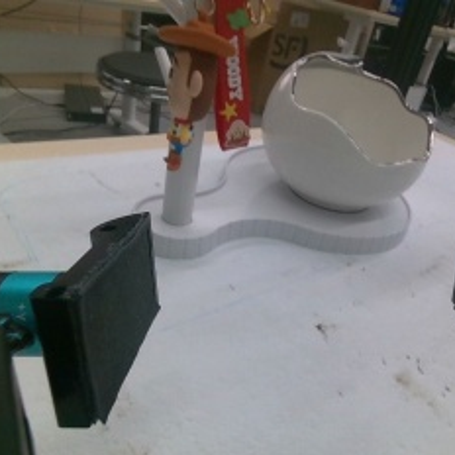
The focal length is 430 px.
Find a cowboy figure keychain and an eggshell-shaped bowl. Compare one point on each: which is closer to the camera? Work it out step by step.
Cowboy figure keychain: pixel (191, 67), depth ≈ 19.7 cm
Eggshell-shaped bowl: pixel (344, 138), depth ≈ 28.5 cm
Comparison: 19.7 < 28.5
Answer: cowboy figure keychain
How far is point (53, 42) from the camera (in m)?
1.73
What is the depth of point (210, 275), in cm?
26.2
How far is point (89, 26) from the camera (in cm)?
177.7
